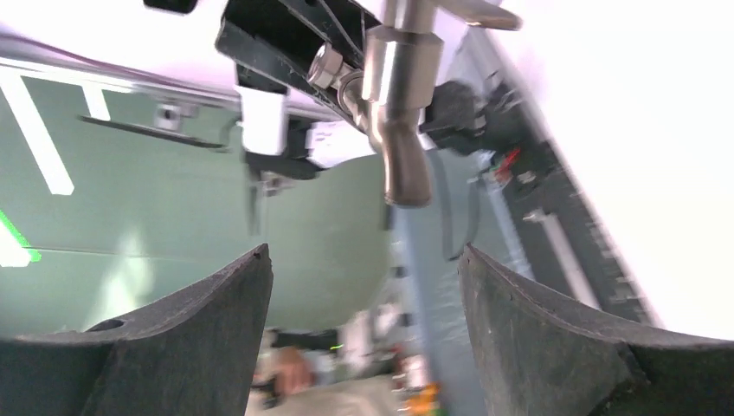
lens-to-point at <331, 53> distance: 220 mm
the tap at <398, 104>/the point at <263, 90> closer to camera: the tap at <398, 104>
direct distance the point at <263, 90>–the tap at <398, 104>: 320 mm
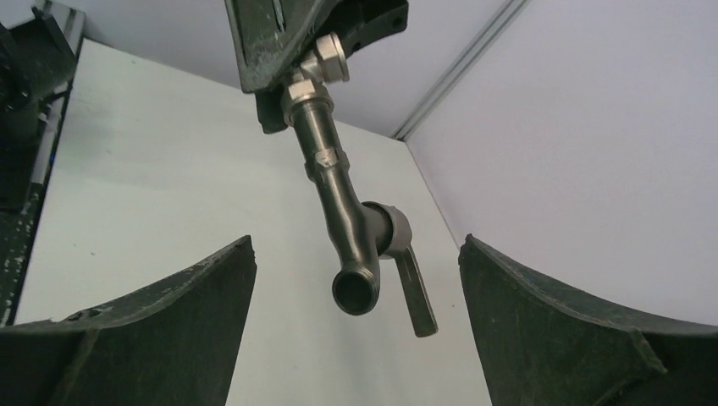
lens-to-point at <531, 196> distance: 724 mm
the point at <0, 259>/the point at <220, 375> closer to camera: the point at <220, 375>
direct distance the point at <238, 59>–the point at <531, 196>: 683 mm
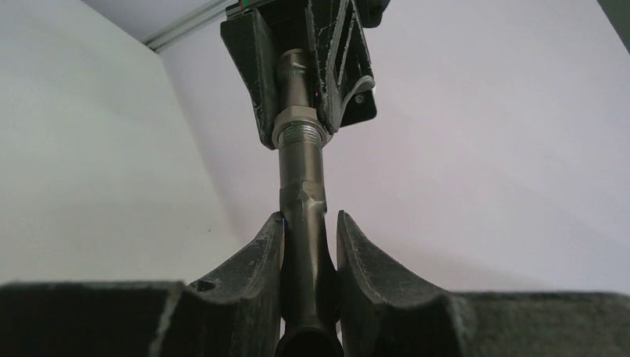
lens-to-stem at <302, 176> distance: 142 mm
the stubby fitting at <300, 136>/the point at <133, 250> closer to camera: the stubby fitting at <300, 136>
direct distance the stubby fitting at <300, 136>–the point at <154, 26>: 827 mm
